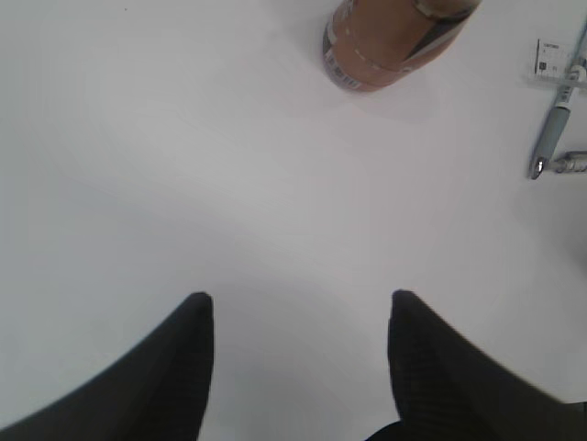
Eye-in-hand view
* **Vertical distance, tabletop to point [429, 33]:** 0.097 meters.
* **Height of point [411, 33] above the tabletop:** 0.092 meters.
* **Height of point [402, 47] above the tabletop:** 0.082 meters.
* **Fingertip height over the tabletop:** 0.177 meters.
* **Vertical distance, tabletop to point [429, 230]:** 0.000 meters.
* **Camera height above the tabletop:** 0.292 meters.
